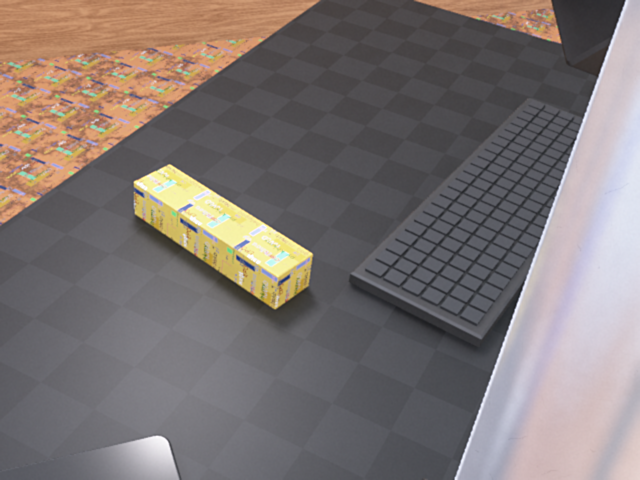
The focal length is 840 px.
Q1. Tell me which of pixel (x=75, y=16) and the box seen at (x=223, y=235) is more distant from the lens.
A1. pixel (x=75, y=16)

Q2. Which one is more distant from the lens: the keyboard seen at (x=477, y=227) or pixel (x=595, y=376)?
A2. the keyboard seen at (x=477, y=227)

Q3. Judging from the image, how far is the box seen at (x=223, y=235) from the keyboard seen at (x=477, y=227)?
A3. 0.254 m

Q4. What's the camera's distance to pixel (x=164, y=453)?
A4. 0.585 m

